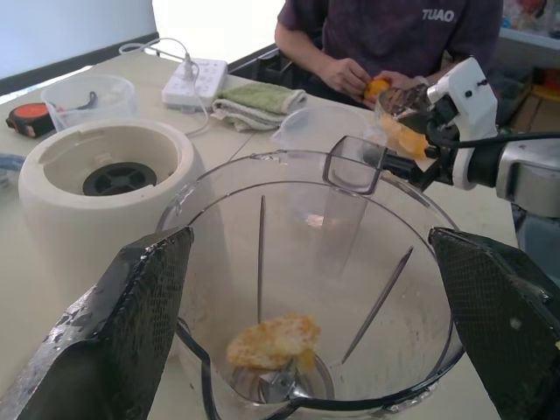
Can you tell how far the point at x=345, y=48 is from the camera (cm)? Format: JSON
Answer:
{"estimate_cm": 94.8}
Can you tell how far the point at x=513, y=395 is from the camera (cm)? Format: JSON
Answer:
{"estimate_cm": 6.6}
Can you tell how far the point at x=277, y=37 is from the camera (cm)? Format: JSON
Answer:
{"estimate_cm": 101.8}
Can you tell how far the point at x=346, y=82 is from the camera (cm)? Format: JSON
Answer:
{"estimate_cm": 86.9}
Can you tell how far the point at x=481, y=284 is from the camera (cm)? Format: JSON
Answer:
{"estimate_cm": 7.5}
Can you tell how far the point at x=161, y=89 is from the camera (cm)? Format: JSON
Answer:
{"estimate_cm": 64.3}
